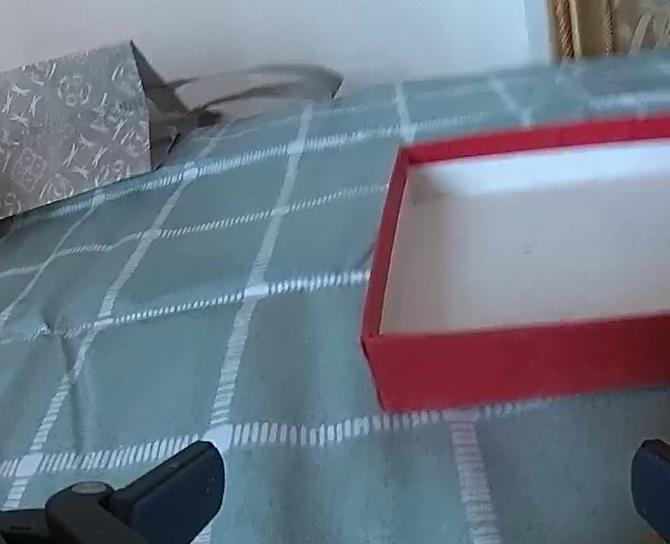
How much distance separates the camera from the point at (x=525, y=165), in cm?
That's 34.6 centimetres.
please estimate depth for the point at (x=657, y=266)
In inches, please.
Close to 9.9 inches.
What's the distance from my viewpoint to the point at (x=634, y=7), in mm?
Somewhere near 647 millimetres.
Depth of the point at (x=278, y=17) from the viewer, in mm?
Roughly 756 millimetres from the viewpoint.
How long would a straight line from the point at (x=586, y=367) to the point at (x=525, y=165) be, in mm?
Around 181 millimetres, point to point.
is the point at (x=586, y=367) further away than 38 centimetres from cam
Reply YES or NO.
NO.
